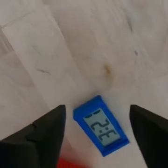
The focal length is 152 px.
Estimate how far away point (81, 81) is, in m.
0.156
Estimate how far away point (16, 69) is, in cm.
14.7
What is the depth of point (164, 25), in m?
0.144
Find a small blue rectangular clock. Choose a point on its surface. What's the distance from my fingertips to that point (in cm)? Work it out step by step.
Where the fingertips would meet: at (97, 110), depth ~ 10.9 cm
Small blue rectangular clock: at (101, 126), depth ~ 15.9 cm
Forward = object depth - fingertip depth = 15.9 - 10.9 = 5.0 cm
Right of the fingertips ~ 1.0 cm
Down from the fingertips ~ 2.5 cm
Distance = sqrt(forward**2 + right**2 + down**2) = sqrt(5.0**2 + 1.0**2 + 2.5**2) = 5.7 cm
